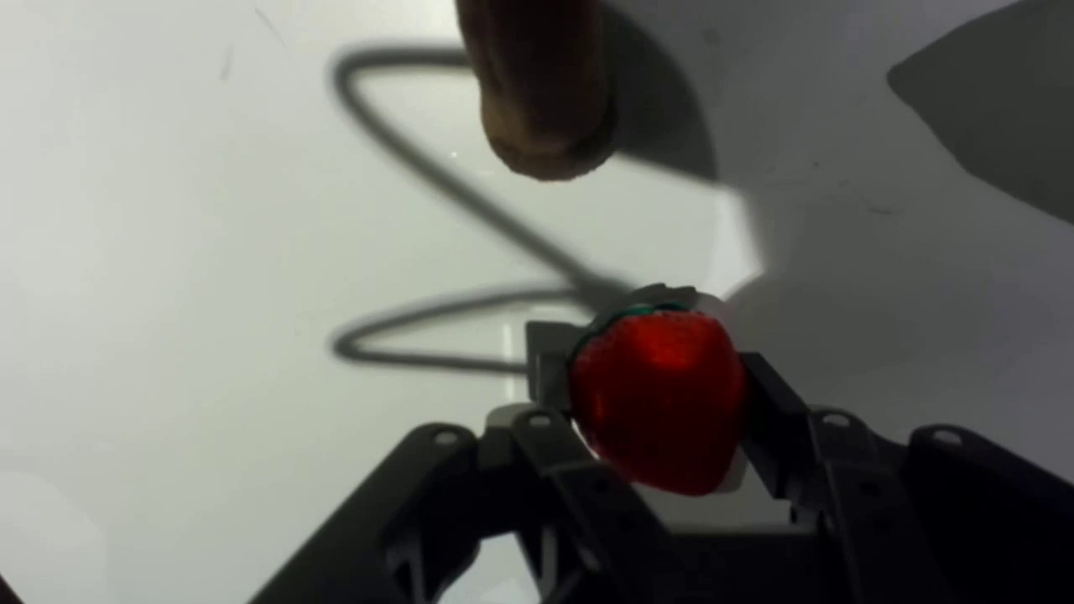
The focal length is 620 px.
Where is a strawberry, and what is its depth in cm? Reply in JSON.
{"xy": [661, 410], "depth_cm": 14.4}
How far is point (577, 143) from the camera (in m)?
0.132
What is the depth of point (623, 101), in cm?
15.5
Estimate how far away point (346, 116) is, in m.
0.167
